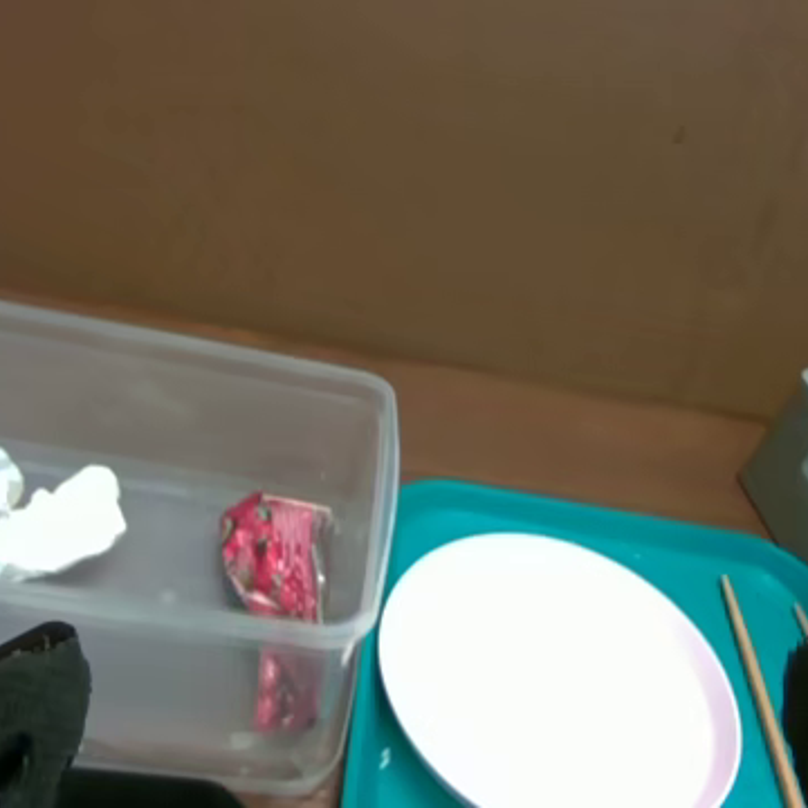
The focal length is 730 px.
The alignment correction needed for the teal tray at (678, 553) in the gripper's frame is 163 millimetres to the right and 238 millimetres down.
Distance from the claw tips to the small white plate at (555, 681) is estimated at 312 millimetres.
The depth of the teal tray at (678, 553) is 499 millimetres.
